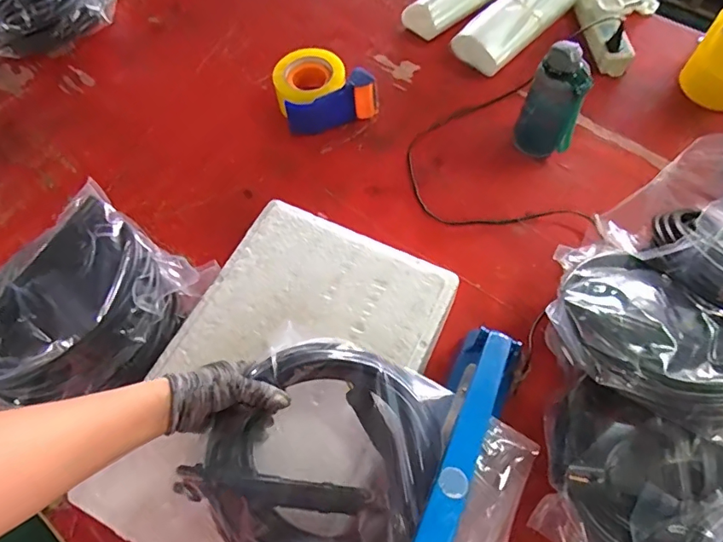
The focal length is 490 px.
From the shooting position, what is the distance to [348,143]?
764 mm

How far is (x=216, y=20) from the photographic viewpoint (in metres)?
0.837

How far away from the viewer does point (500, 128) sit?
0.768m

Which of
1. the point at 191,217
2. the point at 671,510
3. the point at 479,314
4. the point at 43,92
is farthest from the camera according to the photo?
the point at 43,92

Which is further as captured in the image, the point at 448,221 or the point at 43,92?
the point at 43,92

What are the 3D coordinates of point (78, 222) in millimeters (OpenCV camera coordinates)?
(-341, -58, 587)

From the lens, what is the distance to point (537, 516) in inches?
18.90

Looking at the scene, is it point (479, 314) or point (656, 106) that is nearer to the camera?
point (479, 314)

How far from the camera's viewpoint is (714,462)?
1.651 feet

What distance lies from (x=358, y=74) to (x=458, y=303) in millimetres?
373

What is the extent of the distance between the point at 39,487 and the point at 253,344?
9.96 inches

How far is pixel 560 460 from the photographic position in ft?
1.576

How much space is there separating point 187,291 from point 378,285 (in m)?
0.242

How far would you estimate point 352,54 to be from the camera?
0.825 meters

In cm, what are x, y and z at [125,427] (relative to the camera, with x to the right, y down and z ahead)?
(-19.7, 13.1, 40.8)

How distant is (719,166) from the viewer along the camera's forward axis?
0.529m

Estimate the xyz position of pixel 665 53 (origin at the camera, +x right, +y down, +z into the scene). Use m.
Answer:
(0.507, -0.364, 0.816)

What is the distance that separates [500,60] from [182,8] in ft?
1.865

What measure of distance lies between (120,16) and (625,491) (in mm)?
1013

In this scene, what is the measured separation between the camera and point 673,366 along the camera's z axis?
0.465 metres

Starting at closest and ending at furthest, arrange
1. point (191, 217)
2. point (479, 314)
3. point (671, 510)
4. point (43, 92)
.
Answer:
point (671, 510), point (479, 314), point (191, 217), point (43, 92)

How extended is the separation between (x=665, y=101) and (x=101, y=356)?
0.890 meters
